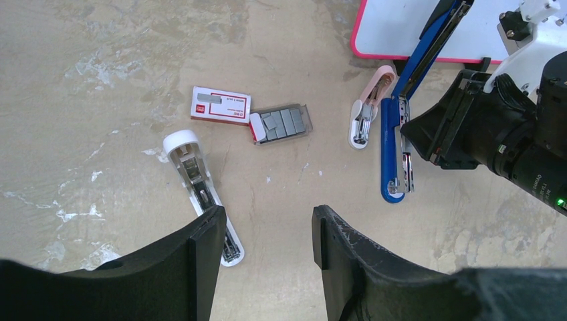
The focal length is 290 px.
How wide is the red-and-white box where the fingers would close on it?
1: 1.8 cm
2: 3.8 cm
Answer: 2
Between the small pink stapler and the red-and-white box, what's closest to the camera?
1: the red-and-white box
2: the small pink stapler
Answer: 1
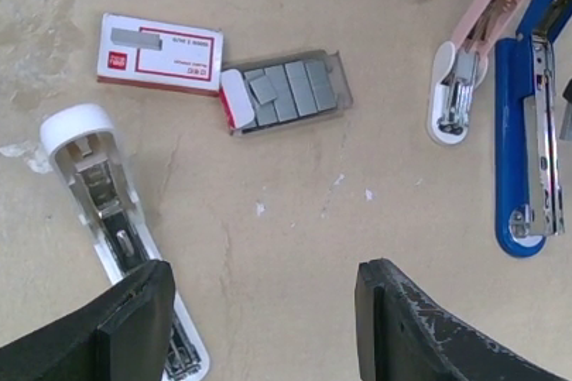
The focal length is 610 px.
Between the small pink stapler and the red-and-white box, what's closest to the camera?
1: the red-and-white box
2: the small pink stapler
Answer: 1
